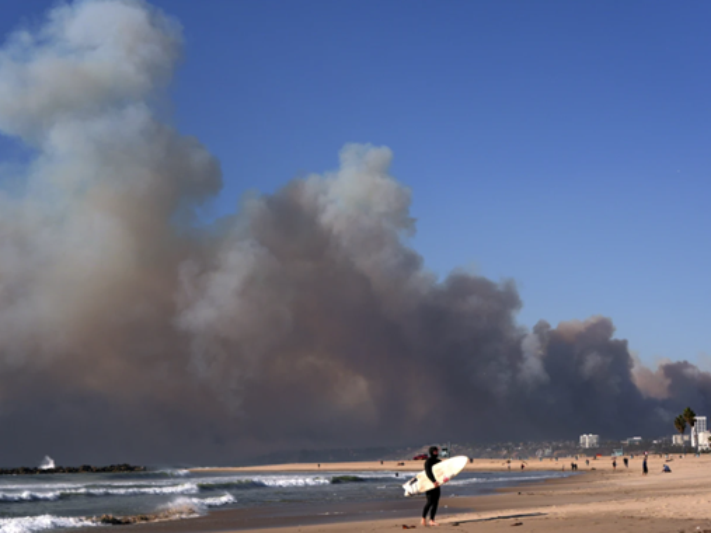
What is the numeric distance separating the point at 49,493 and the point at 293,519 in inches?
1913

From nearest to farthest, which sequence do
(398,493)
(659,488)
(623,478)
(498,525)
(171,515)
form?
(498,525) < (171,515) < (659,488) < (398,493) < (623,478)

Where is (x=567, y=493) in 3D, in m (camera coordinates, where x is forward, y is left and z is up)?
(50.00, -14.72, -15.77)

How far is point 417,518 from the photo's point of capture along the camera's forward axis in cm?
3331

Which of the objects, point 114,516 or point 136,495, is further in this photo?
point 136,495

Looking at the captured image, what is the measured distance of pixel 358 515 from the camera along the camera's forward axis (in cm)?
3782

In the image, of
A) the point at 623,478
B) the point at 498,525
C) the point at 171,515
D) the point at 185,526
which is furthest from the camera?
the point at 623,478

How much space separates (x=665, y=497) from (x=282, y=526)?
61.6ft

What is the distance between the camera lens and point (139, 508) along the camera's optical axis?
4842 cm

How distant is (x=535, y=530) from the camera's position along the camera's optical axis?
21819 millimetres

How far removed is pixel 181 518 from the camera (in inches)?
1536

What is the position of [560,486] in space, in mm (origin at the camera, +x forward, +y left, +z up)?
(64076, -18241, -19588)

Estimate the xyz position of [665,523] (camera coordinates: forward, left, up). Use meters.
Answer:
(21.32, -9.16, -7.62)

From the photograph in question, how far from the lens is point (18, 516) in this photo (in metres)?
43.9

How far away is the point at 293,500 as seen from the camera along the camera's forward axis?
180 ft

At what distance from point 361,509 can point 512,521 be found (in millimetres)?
18420

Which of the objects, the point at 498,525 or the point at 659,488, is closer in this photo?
the point at 498,525

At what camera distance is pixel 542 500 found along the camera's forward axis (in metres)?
42.6

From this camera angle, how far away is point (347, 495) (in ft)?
193

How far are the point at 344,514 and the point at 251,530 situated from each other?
9.61 m

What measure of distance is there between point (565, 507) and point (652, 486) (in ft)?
82.7

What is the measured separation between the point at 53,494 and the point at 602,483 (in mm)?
53138

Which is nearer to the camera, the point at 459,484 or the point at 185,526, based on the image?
the point at 185,526
